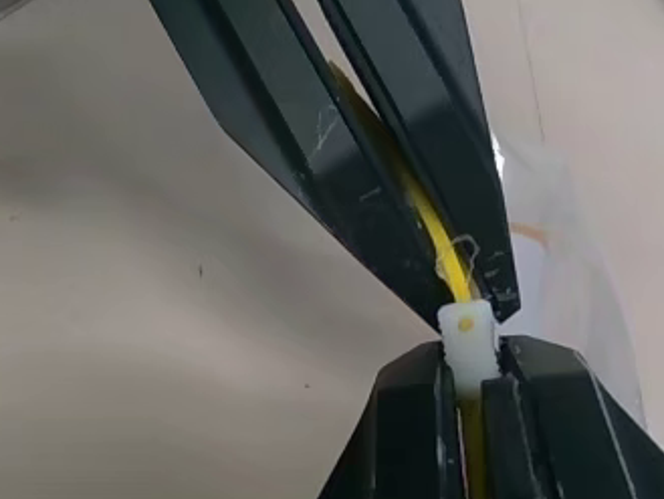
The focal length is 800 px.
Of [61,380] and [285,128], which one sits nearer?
[285,128]

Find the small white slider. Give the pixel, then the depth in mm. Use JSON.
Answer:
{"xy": [465, 326], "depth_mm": 89}

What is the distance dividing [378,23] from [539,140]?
0.846 ft

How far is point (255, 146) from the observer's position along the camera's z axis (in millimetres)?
112

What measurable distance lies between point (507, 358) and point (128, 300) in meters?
0.137

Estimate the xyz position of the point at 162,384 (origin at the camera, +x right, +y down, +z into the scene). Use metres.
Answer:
(-0.041, 0.034, 0.199)

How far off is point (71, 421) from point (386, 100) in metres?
0.118

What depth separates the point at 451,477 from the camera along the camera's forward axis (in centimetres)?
6.7

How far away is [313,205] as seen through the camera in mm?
109

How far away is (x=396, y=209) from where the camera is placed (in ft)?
0.348

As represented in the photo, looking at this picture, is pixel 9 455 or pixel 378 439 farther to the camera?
pixel 9 455

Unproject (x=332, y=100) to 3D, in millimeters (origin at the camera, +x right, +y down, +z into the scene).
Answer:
(0, -20, 107)

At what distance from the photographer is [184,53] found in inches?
4.56

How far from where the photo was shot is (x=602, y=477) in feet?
0.212

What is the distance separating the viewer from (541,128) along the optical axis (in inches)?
13.92

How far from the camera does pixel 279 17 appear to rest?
0.358 feet

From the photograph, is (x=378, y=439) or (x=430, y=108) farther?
(x=430, y=108)

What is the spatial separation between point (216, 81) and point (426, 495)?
69 millimetres
